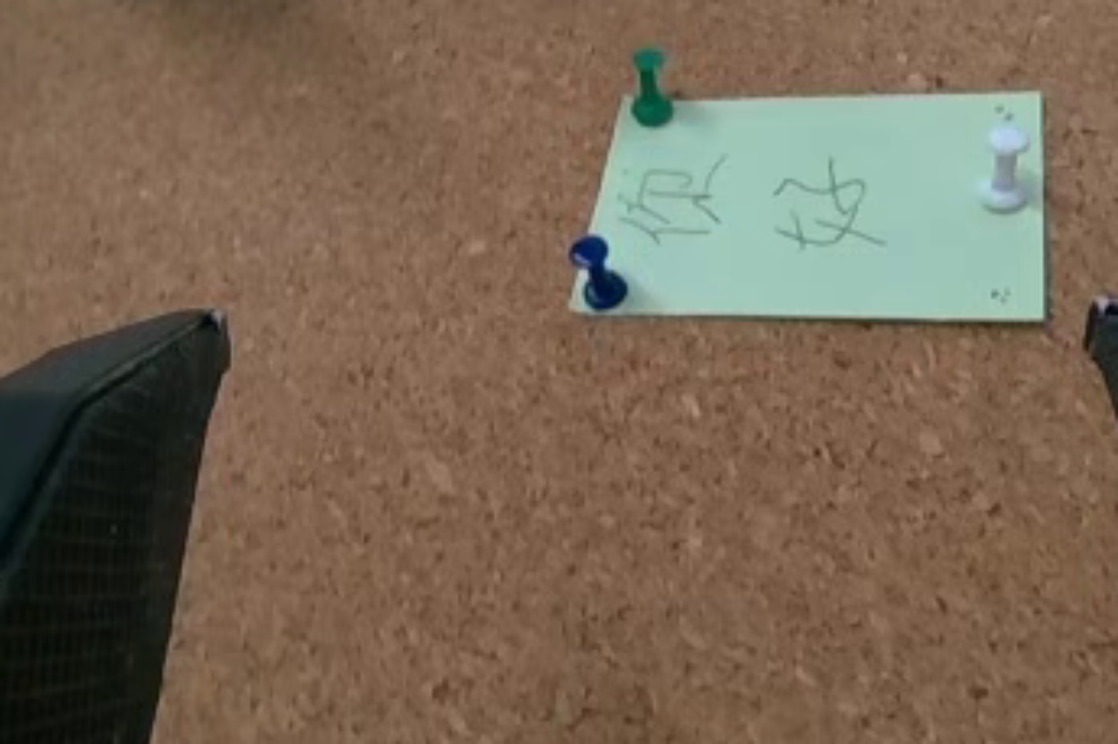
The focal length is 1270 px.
Suppose the green note and the green pin at (645, 79) swapped positions. From the camera's view, which side of the green pin at (645, 79) would the green note sit on, right or left?
left
Moving from the blue pin at (599, 281) to the white pin at (1005, 160), does the horizontal pixel coordinate increase?
yes
Knock the blue pin at (599, 281) into the green note: which way does the green note go on camera, left or right?
right
If y coordinates were measured upward from the bottom edge of the photo, which of the green note or the green pin at (645, 79) would have the larger y?
the green pin
Would someone who claims the white pin at (1005, 160) lies right of the image centre be mistaken?
no
